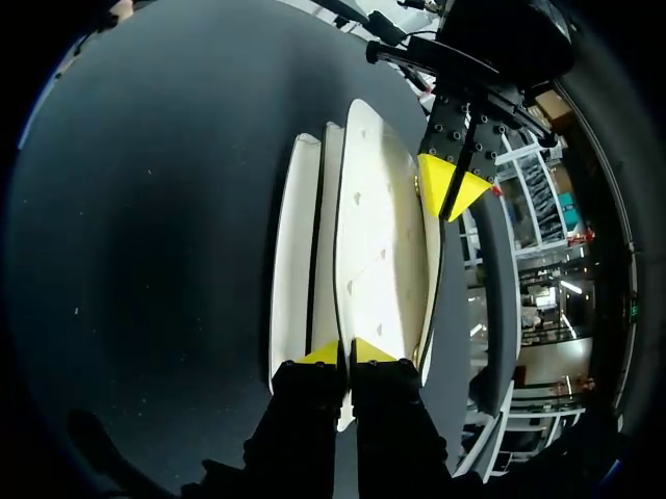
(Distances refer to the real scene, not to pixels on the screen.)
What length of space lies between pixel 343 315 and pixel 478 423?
4.588 ft

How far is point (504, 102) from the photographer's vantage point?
0.091 metres

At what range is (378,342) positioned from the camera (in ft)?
0.427

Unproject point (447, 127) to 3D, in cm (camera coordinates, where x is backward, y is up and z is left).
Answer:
(-11.2, 8.4, -6.6)

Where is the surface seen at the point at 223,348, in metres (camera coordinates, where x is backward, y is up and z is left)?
(-0.113, -0.056, 0.075)

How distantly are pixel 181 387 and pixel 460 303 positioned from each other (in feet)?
1.367

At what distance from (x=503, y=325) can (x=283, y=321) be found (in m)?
0.942

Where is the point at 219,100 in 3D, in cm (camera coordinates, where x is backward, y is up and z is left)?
(-13.1, 13.7, 10.9)

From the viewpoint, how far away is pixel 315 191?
0.578 feet

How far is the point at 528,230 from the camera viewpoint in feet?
7.071

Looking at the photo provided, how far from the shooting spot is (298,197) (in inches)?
6.45

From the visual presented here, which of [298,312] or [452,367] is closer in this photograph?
[298,312]

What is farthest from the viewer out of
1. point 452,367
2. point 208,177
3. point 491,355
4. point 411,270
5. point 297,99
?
point 491,355

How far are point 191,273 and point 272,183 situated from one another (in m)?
0.090

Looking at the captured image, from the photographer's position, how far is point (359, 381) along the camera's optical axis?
0.076 meters

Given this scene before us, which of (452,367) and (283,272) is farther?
(452,367)

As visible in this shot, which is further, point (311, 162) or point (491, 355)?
point (491, 355)

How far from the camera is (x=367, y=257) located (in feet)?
0.422

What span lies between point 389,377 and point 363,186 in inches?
4.21

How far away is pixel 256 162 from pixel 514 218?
3.387 m

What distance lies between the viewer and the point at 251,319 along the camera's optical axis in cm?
12.9

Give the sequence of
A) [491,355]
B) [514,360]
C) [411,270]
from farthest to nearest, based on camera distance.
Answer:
[514,360]
[491,355]
[411,270]

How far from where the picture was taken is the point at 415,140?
0.375 m
